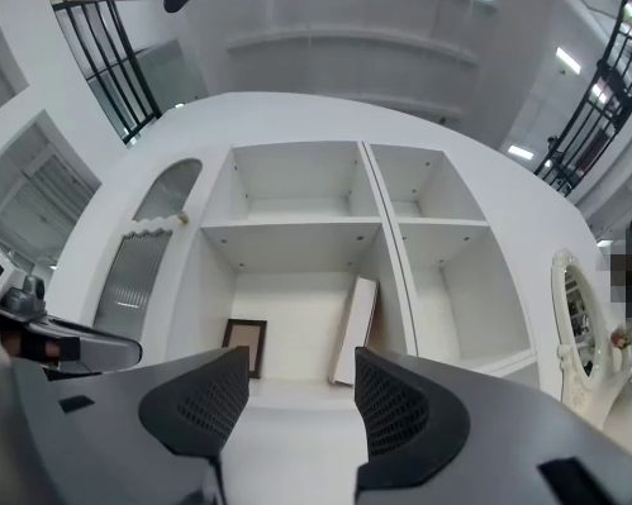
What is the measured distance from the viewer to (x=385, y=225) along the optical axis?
372 mm

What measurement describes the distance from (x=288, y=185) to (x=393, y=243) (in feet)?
1.484

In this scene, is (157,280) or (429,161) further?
(429,161)

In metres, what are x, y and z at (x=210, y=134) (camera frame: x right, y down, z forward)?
(-0.704, -0.799, 1.066)

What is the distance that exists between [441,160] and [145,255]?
2.871 ft

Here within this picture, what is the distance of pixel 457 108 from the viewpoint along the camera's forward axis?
2562mm

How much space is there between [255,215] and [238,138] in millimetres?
689

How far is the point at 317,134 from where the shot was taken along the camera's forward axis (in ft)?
3.301

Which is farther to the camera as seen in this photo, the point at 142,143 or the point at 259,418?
the point at 142,143

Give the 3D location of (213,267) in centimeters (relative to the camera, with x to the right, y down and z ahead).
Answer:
(-24.8, 3.7, 42.7)

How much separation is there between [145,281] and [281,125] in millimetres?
1172

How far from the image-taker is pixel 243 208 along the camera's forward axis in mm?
642

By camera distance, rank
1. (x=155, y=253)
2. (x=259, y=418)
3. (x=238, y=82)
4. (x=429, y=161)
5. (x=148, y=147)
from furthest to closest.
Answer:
1. (x=238, y=82)
2. (x=148, y=147)
3. (x=429, y=161)
4. (x=259, y=418)
5. (x=155, y=253)

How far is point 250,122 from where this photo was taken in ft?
3.726

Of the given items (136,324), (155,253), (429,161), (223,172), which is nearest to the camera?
(136,324)

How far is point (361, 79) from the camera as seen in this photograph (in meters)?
2.360

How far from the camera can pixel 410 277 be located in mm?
318

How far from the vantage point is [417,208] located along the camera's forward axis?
70.5 centimetres

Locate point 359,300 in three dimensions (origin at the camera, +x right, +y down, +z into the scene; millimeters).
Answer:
(88, 98, 378)

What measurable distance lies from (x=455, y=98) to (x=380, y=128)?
3.156 meters

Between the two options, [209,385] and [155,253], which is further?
[155,253]

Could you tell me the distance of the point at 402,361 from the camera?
2.80 inches

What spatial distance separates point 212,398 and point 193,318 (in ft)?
1.150
